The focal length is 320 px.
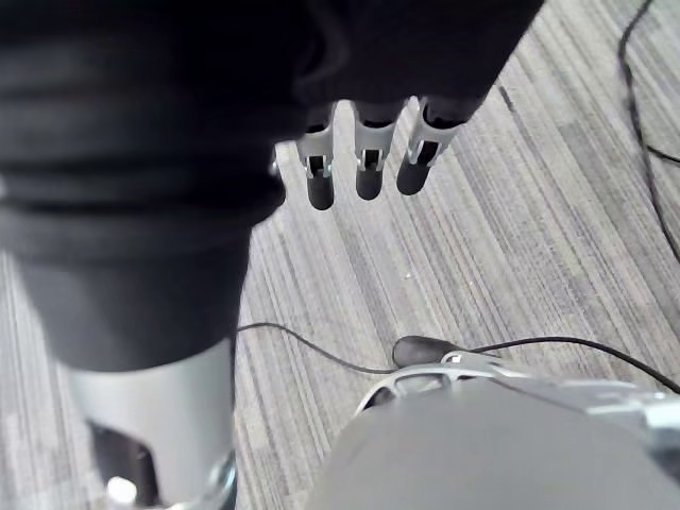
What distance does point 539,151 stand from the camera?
553 millimetres

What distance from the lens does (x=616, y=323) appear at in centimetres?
49.0

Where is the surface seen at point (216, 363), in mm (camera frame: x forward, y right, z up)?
(94, -34, -29)

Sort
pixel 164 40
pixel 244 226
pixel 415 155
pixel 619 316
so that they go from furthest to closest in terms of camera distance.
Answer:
pixel 619 316
pixel 415 155
pixel 244 226
pixel 164 40

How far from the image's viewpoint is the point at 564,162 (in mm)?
542

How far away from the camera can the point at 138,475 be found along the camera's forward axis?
0.096 meters

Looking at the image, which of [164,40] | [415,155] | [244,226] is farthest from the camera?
[415,155]

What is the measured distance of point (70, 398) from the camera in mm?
684

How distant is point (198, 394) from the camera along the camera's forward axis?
0.093 m

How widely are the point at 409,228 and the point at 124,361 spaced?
21.28 inches

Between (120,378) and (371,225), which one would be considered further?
(371,225)

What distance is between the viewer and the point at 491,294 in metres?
0.531

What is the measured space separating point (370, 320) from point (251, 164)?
1.694 ft

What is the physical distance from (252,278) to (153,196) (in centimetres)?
57.3

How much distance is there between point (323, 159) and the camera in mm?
145

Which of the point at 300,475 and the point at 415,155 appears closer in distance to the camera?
the point at 415,155

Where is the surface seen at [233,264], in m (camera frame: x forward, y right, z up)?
(0.080, -0.024, 0.001)

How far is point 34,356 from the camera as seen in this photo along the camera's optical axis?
723 mm

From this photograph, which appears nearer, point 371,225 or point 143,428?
point 143,428

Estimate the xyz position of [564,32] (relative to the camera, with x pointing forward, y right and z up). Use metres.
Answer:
(0.578, 0.427, 0.428)

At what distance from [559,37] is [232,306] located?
0.787 metres

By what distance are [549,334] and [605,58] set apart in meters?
0.495

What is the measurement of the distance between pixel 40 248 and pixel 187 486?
0.287 feet
